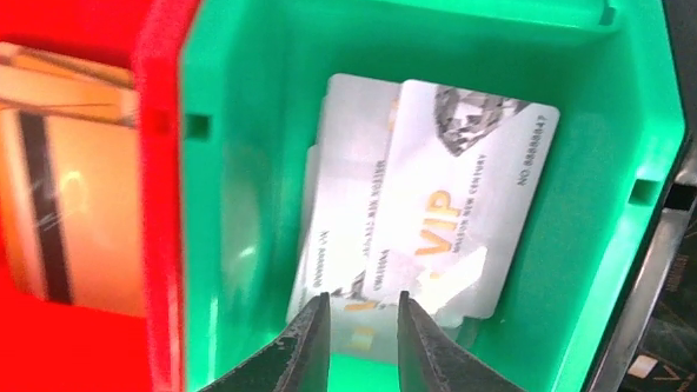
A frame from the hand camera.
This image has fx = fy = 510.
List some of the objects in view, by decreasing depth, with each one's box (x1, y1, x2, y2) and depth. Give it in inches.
1. white VIP card: [298, 145, 320, 250], 7.6 in
2. white VIP card: [363, 80, 559, 325], 7.0 in
3. white VIP card: [303, 74, 399, 299], 6.9 in

